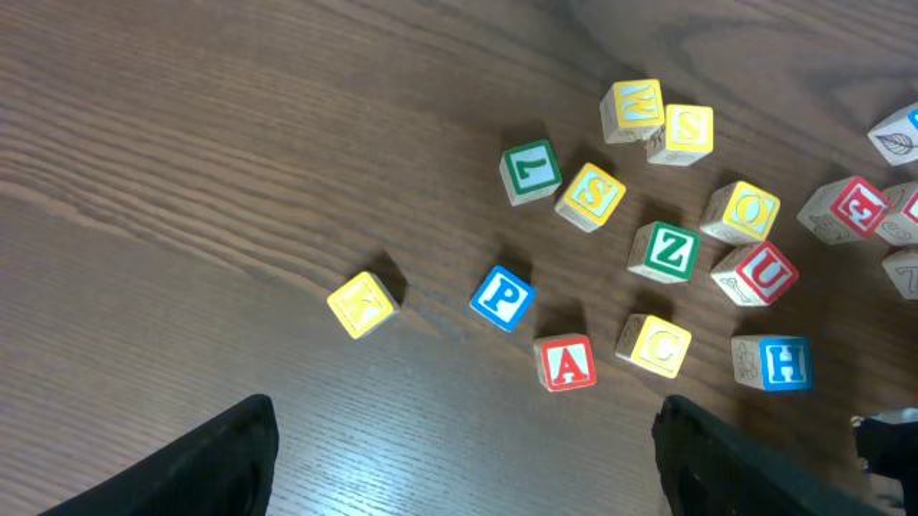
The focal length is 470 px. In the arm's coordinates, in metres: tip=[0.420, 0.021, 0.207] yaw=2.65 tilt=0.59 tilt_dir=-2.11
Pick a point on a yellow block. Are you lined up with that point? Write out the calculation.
Yellow block: pixel (362, 303)
Going straight down, the gripper lands at: (451, 352)
Error right in the picture ≈ -0.054 m
Error up in the picture ≈ 0.031 m
Picture right, in the arm's axes = (cos(yaw), sin(yaw)) = (cos(2.65), sin(2.65)) = (-0.882, 0.472)
Picture up, in the arm's axes = (-sin(yaw), cos(yaw)) = (-0.472, -0.882)
Move = error right × picture right + error up × picture up = -0.054 × (-0.882, 0.472) + 0.031 × (-0.472, -0.882) = (0.033, -0.053) m
Target = tip + move = (0.420, 0.021) + (0.033, -0.053) = (0.453, -0.032) m
Length of the move = √(0.033² + (-0.053)²) = 0.062 m
Lined up (within 0.02 m)? 0.062 ≥ 0.02, so no
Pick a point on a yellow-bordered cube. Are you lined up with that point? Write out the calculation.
Yellow-bordered cube: pixel (654, 341)
Going straight down, the gripper lands at: (451, 352)
Error right in the picture ≈ 0.121 m
Error up in the picture ≈ 0.009 m
Picture right, in the arm's axes = (cos(yaw), sin(yaw)) = (cos(2.65), sin(2.65)) = (-0.882, 0.472)
Picture up, in the arm's axes = (-sin(yaw), cos(yaw)) = (-0.472, -0.882)
Move = error right × picture right + error up × picture up = 0.121 × (-0.882, 0.472) + 0.009 × (-0.472, -0.882) = (-0.111, 0.049) m
Target = tip + move = (0.420, 0.021) + (-0.111, 0.049) = (0.309, 0.070) m
Length of the move = √((-0.111)² + 0.049²) = 0.121 m
Lined up (within 0.02 m)? 0.121 ≥ 0.02, so no
